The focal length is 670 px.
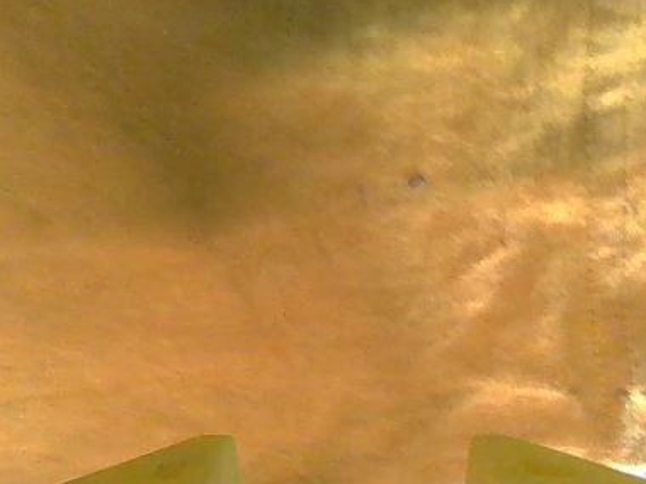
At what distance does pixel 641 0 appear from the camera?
0.104 metres

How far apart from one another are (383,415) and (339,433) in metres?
0.011

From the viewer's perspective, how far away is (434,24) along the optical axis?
0.342 feet

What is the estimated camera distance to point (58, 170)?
0.111m

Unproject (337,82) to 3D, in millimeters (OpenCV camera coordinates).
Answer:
(2, -26, 107)

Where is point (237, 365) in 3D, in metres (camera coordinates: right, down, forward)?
(-0.017, 0.025, 0.134)

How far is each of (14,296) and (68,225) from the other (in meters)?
0.018

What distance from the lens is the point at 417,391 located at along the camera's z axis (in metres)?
0.141

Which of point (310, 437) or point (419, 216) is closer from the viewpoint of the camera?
point (419, 216)

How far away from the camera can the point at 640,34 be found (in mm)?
107

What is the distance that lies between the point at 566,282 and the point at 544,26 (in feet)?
0.170

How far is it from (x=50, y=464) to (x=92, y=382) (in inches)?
0.96

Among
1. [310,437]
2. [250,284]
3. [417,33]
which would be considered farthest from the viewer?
[310,437]

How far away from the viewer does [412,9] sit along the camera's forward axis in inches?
4.04

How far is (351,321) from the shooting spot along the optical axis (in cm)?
13.1

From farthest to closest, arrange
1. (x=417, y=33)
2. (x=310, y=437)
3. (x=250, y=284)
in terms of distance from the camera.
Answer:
(x=310, y=437)
(x=250, y=284)
(x=417, y=33)

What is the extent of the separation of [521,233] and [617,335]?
3.6 centimetres

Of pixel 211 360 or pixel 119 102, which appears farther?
pixel 211 360

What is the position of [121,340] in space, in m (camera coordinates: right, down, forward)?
(-0.038, 0.019, 0.128)

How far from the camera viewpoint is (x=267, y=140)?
111mm

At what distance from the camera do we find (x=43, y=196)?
11.3cm

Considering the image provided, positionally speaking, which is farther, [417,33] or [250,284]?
[250,284]

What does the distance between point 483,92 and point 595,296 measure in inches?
2.02
